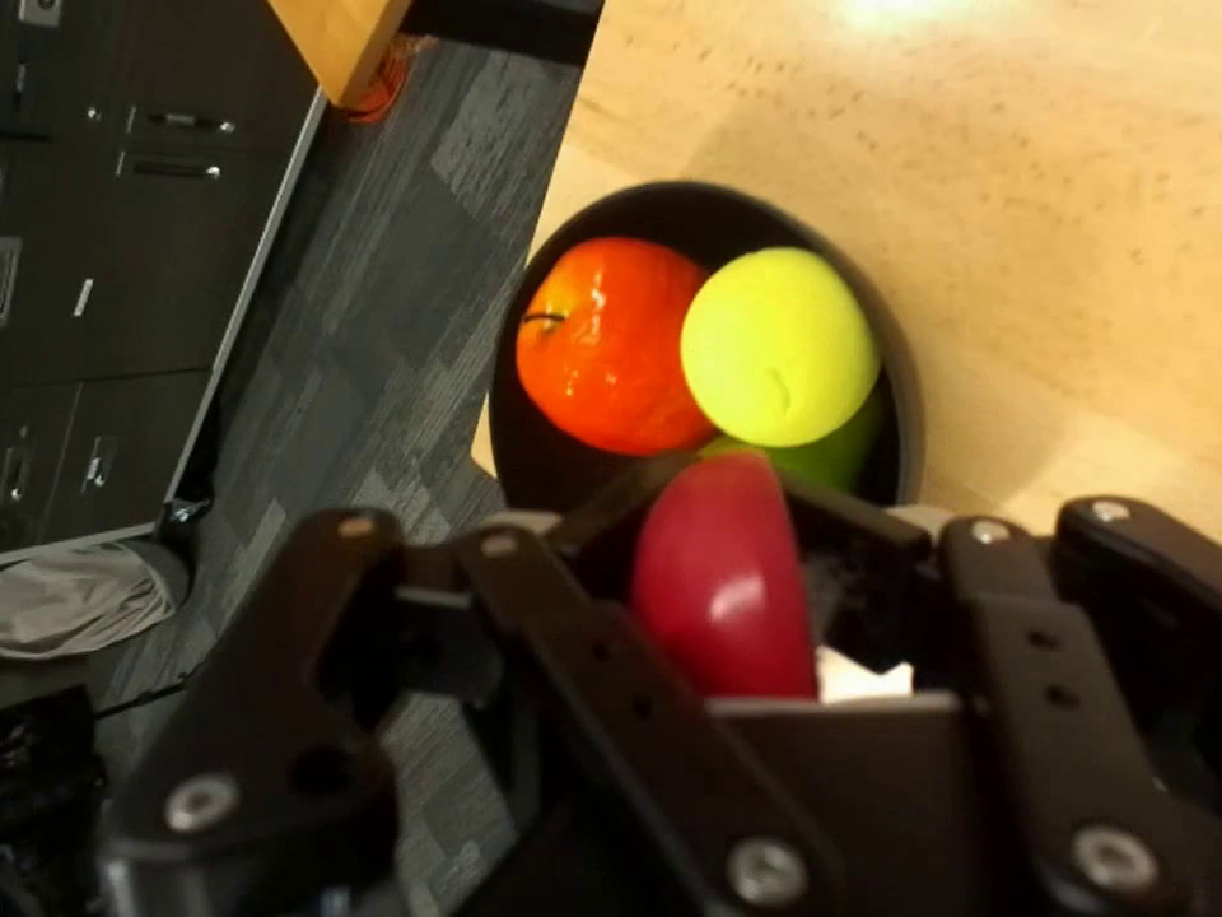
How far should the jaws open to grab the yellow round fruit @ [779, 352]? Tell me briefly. Around 5.3 cm, I'd say.
